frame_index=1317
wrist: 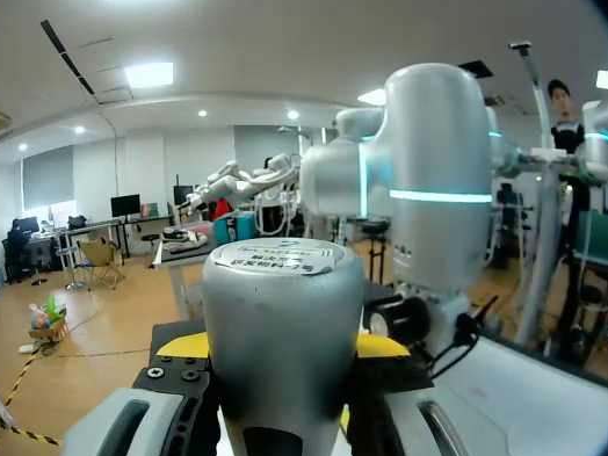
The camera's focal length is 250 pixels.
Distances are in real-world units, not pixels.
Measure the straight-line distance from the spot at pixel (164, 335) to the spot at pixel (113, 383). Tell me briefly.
~1.26 m

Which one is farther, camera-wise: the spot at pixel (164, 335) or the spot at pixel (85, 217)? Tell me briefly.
The spot at pixel (85, 217) is more distant.

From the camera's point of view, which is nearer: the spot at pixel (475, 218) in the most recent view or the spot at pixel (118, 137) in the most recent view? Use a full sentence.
The spot at pixel (475, 218) in the most recent view is closer.

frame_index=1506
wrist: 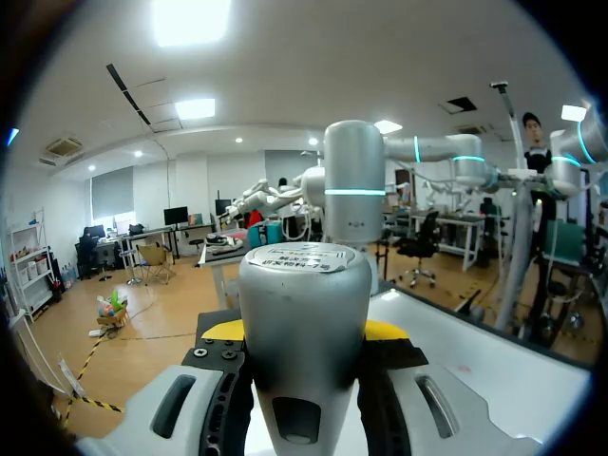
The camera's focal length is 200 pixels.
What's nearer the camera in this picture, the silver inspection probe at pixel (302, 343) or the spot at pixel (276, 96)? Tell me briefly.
Going with the silver inspection probe at pixel (302, 343).

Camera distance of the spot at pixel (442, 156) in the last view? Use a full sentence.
The spot at pixel (442, 156) in the last view sits about 0.55 m away.

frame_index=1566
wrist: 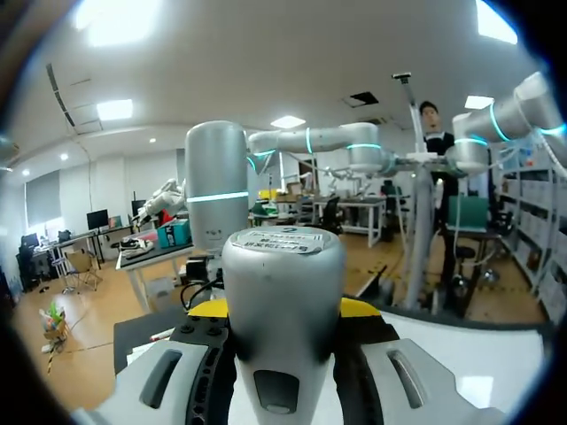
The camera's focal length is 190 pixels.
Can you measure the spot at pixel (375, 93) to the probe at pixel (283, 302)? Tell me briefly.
I get 3.51 m.

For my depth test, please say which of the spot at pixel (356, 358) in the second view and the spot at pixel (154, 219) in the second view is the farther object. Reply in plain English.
The spot at pixel (154, 219) in the second view, I'd say.

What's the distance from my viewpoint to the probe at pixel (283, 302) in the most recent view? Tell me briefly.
Somewhere near 0.06 m.

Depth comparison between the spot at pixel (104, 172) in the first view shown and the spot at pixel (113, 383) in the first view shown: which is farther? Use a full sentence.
The spot at pixel (104, 172) in the first view shown is the more distant one.

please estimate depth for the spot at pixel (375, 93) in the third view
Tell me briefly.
Maybe 2.40 m.

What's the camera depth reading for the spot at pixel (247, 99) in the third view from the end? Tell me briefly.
3.46 m from the camera.

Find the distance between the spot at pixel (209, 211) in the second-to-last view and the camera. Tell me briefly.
Approximately 4.39 m.

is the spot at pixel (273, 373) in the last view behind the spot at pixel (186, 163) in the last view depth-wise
No.

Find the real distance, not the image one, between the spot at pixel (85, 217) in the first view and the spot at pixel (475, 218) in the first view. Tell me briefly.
It's about 5.41 m.

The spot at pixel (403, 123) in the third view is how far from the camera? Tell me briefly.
3.64 m or so.

